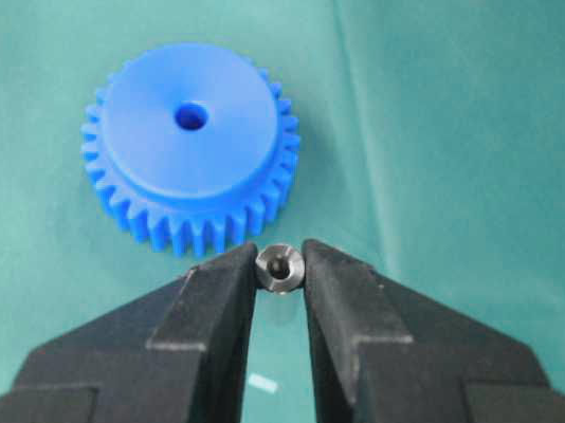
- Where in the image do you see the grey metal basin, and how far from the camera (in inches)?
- I can't tell, because I don't see any grey metal basin.
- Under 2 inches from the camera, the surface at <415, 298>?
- Nope
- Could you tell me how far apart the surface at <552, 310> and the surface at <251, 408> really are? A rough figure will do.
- 5 inches
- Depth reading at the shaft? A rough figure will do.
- 6 inches
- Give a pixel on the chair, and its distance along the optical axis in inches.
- I can't tell, because I don't see any chair.
